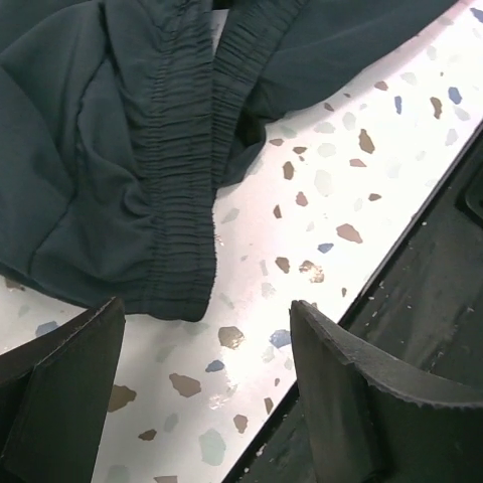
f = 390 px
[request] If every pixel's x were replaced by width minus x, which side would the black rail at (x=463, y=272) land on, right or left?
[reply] Left
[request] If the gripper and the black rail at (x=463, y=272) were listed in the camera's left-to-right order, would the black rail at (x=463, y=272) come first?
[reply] No
